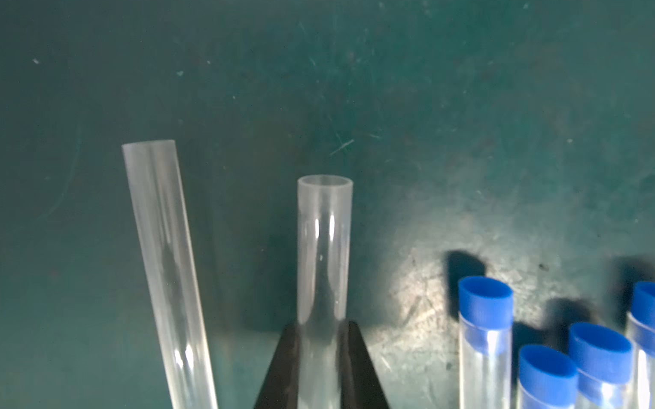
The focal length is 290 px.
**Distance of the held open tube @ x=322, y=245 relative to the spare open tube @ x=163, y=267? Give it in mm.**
The distance is about 55 mm.

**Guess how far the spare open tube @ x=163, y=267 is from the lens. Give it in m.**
About 0.098 m.

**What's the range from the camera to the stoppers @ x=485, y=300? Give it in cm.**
Looks like 9.1 cm.

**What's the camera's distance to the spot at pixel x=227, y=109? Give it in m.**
Estimated at 0.090 m.

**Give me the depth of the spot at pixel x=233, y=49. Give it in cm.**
Close to 8.6 cm.

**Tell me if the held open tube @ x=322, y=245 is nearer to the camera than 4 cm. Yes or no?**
no

